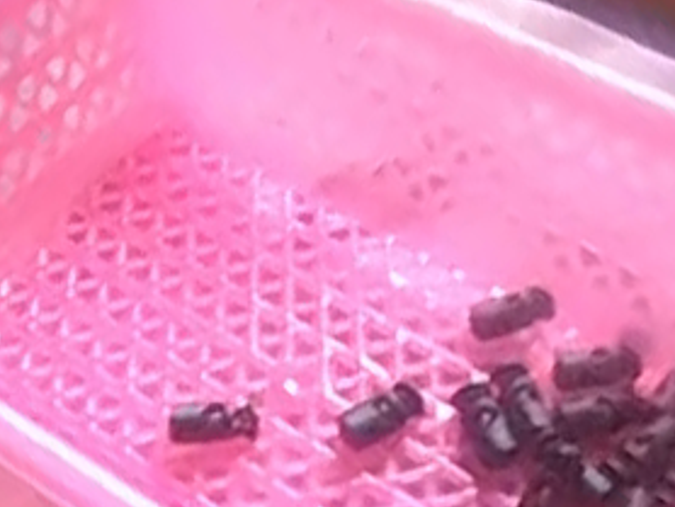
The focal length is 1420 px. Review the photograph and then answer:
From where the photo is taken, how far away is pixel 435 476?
42.9cm

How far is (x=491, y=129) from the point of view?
476 millimetres

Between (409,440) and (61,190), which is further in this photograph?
(61,190)

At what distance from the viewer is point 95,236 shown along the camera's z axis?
0.503 meters

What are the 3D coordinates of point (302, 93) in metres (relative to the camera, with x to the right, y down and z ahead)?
(-0.013, -0.057, 0.510)

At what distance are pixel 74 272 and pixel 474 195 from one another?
0.141 meters

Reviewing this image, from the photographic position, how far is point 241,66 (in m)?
0.518

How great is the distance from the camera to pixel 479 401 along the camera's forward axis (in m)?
0.441

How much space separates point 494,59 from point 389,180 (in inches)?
2.58

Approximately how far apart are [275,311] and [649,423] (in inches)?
5.06

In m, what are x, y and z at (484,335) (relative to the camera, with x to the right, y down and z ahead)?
(0.048, 0.027, 0.470)

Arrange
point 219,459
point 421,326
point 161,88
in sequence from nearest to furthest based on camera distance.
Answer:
point 219,459 < point 421,326 < point 161,88

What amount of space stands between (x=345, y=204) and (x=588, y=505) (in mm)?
156

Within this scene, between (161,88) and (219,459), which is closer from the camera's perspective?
(219,459)

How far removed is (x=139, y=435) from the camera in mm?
438

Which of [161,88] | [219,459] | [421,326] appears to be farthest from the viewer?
[161,88]

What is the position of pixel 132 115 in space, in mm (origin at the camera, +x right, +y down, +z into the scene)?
(-78, -52, 539)

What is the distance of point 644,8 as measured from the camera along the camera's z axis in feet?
5.269

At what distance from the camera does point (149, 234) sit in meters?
0.503

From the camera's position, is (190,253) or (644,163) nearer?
(644,163)

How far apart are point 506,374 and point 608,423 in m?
0.036

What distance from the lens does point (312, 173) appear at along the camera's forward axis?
1.718ft

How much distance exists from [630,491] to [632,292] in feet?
0.258
